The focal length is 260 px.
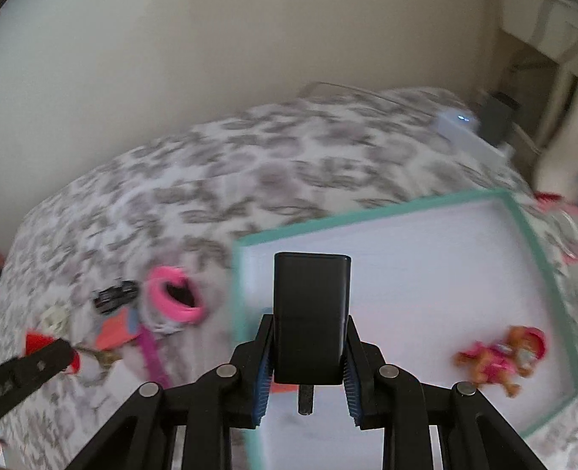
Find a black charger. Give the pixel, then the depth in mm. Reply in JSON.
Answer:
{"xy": [311, 315], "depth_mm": 94}

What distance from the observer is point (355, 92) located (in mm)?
405

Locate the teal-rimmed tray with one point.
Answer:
(545, 264)

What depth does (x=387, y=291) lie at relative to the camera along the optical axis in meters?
0.211

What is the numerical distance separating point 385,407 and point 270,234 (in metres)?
0.190

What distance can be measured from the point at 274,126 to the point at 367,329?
0.318m

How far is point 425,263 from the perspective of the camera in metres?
0.216

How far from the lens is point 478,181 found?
0.258 m

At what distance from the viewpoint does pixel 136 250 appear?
0.304 m

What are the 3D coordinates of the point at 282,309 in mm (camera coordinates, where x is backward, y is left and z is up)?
(-96, 3, -28)

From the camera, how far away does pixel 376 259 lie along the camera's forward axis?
0.753 feet

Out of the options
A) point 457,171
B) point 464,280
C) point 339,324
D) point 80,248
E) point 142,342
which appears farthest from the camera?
point 80,248

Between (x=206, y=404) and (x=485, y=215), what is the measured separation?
0.987ft

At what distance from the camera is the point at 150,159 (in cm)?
42.2

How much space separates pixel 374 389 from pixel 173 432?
2.66 inches

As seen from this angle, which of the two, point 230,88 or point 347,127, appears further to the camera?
point 230,88

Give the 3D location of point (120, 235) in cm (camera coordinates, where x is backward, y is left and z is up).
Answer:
(-32.8, 24.9, 0.3)

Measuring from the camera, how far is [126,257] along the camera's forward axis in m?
0.304

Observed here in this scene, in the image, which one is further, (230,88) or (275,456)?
(230,88)
